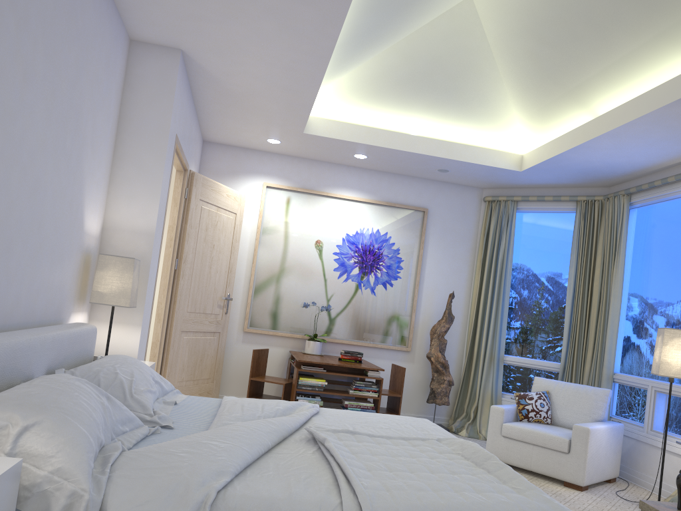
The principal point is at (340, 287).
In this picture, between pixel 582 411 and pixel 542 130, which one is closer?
pixel 582 411

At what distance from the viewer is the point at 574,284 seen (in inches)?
217

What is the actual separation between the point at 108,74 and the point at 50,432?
2.35 m

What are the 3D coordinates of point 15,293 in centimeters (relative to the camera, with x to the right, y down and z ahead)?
(-126, 2, 229)

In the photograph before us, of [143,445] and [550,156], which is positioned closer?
[143,445]

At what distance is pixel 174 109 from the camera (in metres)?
3.65

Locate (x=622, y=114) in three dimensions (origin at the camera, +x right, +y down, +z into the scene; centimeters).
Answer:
(188, -115, 392)

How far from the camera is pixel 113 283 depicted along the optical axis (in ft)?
10.5

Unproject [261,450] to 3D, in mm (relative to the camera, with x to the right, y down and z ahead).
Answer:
(-267, 549, 1976)

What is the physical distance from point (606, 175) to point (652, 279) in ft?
3.21

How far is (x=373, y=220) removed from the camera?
593 cm

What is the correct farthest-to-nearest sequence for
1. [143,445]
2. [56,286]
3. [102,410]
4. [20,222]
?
1. [56,286]
2. [20,222]
3. [143,445]
4. [102,410]

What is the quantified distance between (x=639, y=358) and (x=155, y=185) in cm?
400

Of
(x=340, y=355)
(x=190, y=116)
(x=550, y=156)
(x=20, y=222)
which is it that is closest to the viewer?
(x=20, y=222)

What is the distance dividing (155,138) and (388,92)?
7.12 feet

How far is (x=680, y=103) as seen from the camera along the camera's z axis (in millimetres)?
3457

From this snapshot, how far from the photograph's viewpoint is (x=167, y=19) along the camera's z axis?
3.23 metres

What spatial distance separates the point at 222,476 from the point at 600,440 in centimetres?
347

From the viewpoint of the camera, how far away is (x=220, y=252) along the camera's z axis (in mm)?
5278

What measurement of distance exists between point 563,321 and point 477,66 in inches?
98.5

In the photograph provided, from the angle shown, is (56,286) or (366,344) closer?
(56,286)

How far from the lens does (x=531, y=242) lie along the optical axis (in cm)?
588

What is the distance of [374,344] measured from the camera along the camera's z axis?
588 centimetres
